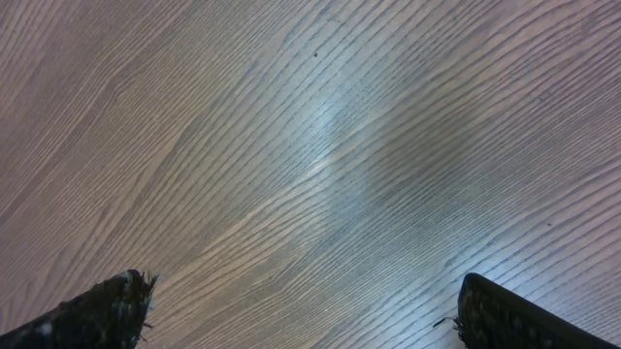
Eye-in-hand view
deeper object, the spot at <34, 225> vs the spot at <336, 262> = The spot at <34, 225>
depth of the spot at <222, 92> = 13.4in
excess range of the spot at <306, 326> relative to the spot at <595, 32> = 4.1in
